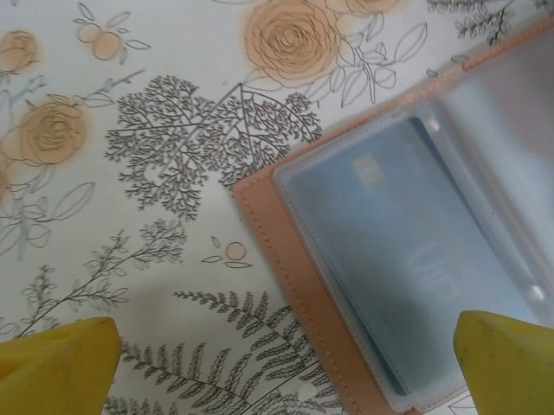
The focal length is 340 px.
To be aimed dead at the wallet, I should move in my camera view up.
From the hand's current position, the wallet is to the right.
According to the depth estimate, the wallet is five inches from the camera.
